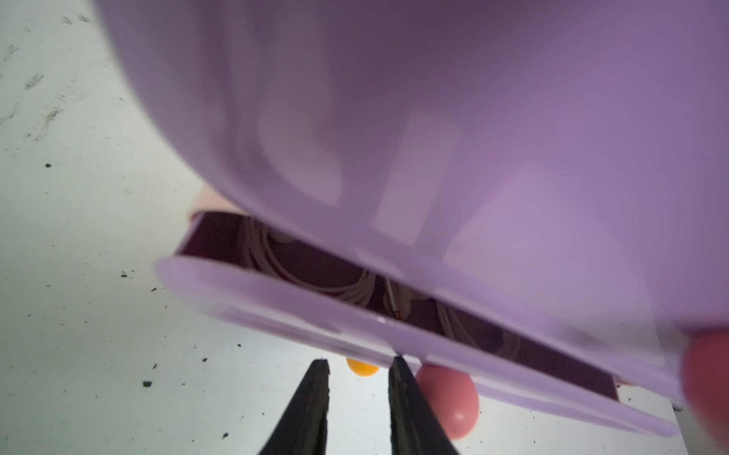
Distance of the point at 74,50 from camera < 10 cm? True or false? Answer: false
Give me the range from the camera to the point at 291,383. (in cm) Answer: 17.3
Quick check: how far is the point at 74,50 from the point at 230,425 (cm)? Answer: 26.5
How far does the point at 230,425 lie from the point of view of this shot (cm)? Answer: 15.2
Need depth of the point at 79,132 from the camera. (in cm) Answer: 16.8
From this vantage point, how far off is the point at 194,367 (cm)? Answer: 15.4
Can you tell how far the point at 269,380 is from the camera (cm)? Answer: 16.8
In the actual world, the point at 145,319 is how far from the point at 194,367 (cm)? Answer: 3.9
